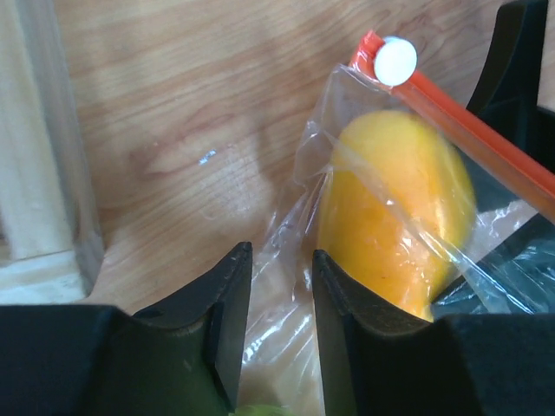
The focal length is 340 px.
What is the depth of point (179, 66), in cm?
14.6
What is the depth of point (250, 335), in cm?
17.5
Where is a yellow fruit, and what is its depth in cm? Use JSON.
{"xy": [421, 171], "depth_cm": 13.2}
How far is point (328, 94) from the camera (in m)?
0.172
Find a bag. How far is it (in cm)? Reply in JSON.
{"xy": [413, 194], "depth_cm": 13.2}
